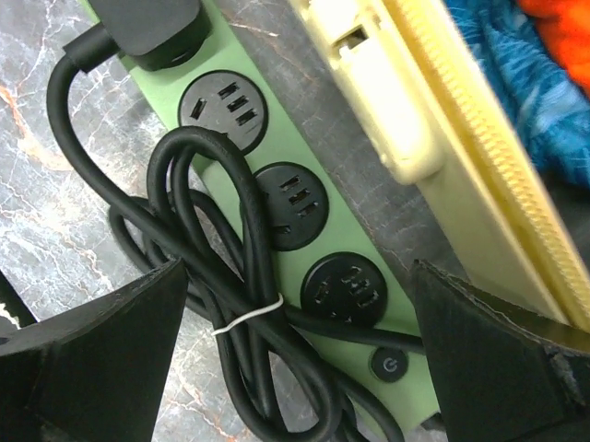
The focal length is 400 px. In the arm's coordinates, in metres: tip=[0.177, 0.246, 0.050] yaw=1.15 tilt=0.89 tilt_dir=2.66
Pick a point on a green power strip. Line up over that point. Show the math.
Green power strip: pixel (407, 398)
Going straight down, the gripper lands at: (294, 262)
Gap right in the image: about 0.049 m
Gap up in the image: about -0.059 m
Image right, in the arm's axes = (cos(yaw), sin(yaw)) = (cos(1.15), sin(1.15)) = (0.408, 0.913)
Image up, in the arm's axes = (-sin(yaw), cos(yaw)) = (-0.913, 0.408)
Move = gap right * image right + gap up * image up = 0.049 * (0.408, 0.913) + (-0.059) * (-0.913, 0.408) = (0.074, 0.021) m
Target = tip + move = (0.177, 0.246) + (0.074, 0.021) = (0.251, 0.267) m
Length of the move = sqrt(0.074^2 + 0.021^2) = 0.077 m
Lined up before the move (within 0.02 m)? 0.077 >= 0.02, so no
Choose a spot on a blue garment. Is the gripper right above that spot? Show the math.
Blue garment: pixel (578, 147)
Going straight down, the gripper lands at: (294, 262)
Gap right in the image: about 0.108 m
Gap up in the image: about 0.046 m
Image right, in the arm's axes = (cos(yaw), sin(yaw)) = (cos(1.15), sin(1.15)) = (0.408, 0.913)
Image up, in the arm's axes = (-sin(yaw), cos(yaw)) = (-0.913, 0.408)
Move = gap right * image right + gap up * image up = 0.108 * (0.408, 0.913) + 0.046 * (-0.913, 0.408) = (0.002, 0.117) m
Target = tip + move = (0.177, 0.246) + (0.002, 0.117) = (0.179, 0.363) m
Length of the move = sqrt(0.002^2 + 0.117^2) = 0.117 m
Lined up (within 0.02 m)? 0.117 >= 0.02, so no
